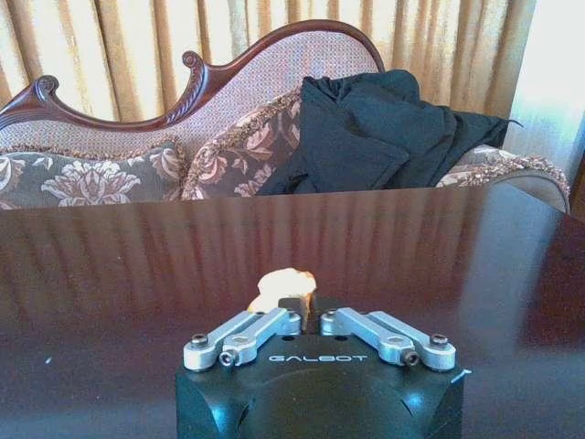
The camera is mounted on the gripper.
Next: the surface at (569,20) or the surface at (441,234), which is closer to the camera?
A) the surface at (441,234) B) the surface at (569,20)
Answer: A
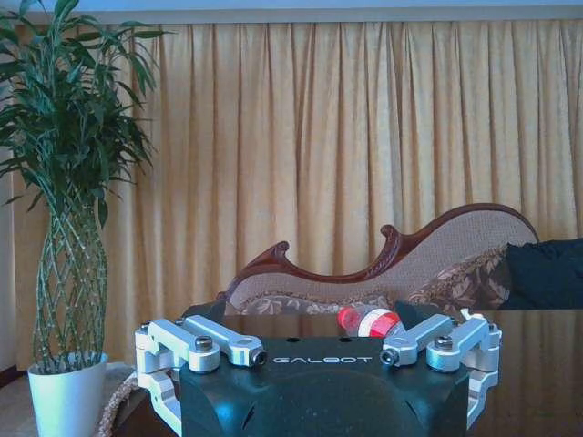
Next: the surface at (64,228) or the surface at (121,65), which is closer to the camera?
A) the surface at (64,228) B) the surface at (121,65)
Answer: A
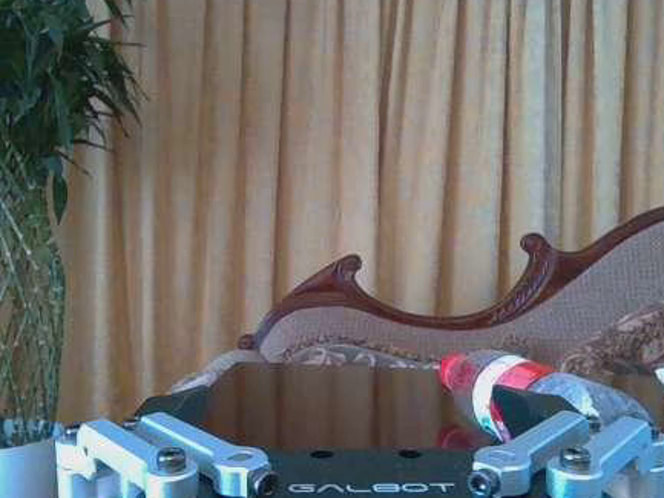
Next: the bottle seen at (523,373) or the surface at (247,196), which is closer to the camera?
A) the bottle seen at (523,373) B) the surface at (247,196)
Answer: A
